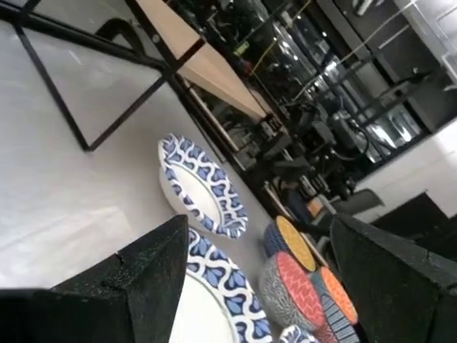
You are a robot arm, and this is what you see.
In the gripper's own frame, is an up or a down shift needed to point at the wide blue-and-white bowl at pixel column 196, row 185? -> down
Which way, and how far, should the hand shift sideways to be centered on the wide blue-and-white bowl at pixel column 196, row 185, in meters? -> 0.071 meters to the left
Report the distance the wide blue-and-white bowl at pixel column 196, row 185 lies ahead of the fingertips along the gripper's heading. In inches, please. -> 15.0 inches
